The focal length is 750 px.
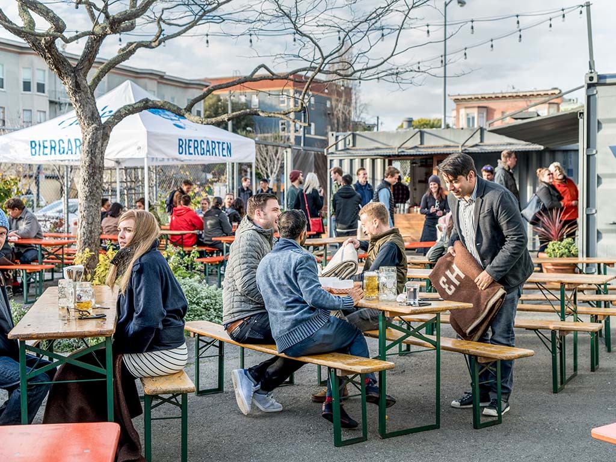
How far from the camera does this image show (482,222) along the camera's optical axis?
532 cm

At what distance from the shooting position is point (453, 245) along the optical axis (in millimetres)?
5684

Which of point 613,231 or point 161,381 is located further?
point 613,231

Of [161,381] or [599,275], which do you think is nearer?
[161,381]

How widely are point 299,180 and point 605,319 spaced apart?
7.82 m

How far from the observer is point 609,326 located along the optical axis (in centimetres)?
740

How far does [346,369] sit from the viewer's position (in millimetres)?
4578

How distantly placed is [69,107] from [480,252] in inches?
1971

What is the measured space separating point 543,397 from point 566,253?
17.2 feet

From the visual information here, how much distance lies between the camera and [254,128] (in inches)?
2135

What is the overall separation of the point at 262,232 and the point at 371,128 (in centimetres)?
4402

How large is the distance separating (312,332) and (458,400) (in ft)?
4.44

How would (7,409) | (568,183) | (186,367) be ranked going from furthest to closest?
(568,183)
(186,367)
(7,409)

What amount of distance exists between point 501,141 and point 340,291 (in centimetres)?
1615

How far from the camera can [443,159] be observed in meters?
22.3

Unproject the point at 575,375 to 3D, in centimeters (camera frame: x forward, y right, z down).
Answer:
(640, 229, 123)

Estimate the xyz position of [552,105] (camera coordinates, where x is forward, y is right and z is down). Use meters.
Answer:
(61.72, 20.11, -10.32)

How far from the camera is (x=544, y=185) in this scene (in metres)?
11.7

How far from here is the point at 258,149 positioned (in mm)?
44031

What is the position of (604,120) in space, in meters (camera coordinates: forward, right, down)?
(8.90, 3.52, -1.32)

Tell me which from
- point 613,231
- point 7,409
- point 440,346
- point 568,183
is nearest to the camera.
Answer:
point 7,409

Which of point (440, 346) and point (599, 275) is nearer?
point (440, 346)

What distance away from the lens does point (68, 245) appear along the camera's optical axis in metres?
13.4
